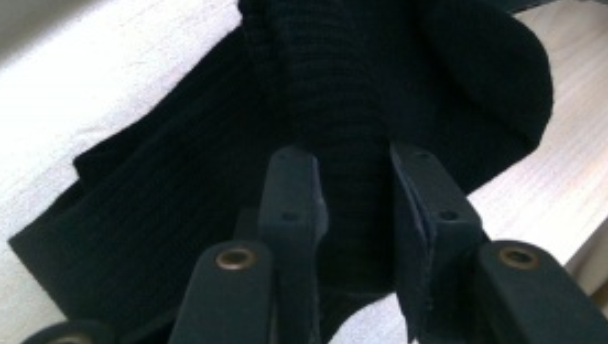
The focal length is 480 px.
How far does the surface at (14, 259) lie from the point of view of this shot (inches)? Approx. 5.1 in
Check if the surface at (536, 186) is closer to camera than the surface at (353, 243). No
Range to the ribbed cloth near (353, 109) (inches)? Approx. 4.0 in
How far do you reckon the surface at (93, 312) is from the ribbed cloth near (353, 109) (inches)? Approx. 2.8 in
how far between the surface at (214, 148) and the surface at (340, 69)
Answer in inches. Approx. 1.5 in
Camera distance of the surface at (93, 312) (inches)? Approx. 4.1 in
